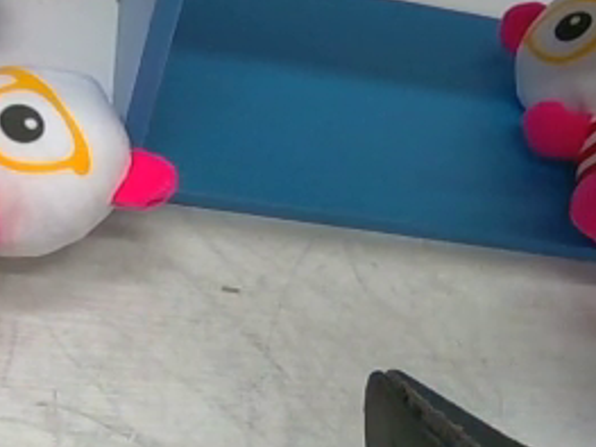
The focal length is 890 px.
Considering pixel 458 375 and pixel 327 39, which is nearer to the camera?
pixel 458 375

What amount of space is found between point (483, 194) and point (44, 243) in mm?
285

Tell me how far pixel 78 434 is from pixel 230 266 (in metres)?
0.131

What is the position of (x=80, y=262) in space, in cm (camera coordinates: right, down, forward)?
(-11.5, 2.0, 46.0)

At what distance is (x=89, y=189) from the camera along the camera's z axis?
40.0 centimetres

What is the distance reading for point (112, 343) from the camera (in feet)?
1.439

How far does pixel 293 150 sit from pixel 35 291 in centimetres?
18.0

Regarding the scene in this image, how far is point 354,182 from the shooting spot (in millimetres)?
540

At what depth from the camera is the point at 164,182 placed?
1.415 ft

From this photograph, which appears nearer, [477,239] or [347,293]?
[347,293]

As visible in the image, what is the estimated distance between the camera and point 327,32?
2.010 ft

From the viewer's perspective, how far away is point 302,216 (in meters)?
0.522

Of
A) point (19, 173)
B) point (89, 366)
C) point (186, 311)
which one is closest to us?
point (19, 173)

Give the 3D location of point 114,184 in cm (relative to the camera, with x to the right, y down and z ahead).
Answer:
(-8.7, -1.8, 41.5)

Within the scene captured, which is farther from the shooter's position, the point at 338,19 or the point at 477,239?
the point at 338,19

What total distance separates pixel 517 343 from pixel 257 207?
0.545 ft

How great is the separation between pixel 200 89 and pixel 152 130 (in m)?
0.048

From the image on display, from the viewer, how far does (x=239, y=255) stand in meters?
0.497

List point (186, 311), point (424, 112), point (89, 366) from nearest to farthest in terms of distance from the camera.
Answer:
point (89, 366) → point (186, 311) → point (424, 112)

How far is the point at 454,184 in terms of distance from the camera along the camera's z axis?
56.6cm

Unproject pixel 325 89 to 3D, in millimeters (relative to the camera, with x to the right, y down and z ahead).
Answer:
(15, -84, 580)

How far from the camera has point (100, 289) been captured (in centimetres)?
45.5

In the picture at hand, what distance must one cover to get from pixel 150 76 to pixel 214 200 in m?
0.102
